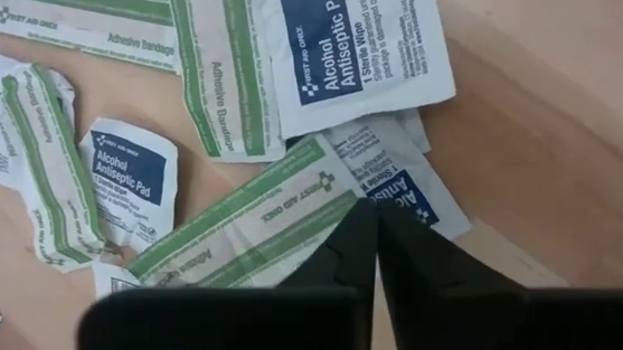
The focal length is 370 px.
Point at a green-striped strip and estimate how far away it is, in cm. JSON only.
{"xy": [66, 251], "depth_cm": 15.3}
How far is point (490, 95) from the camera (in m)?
0.10
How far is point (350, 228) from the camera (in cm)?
8.3
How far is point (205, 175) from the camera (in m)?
0.13
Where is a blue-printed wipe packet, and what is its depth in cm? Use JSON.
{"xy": [129, 155], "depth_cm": 13.4}
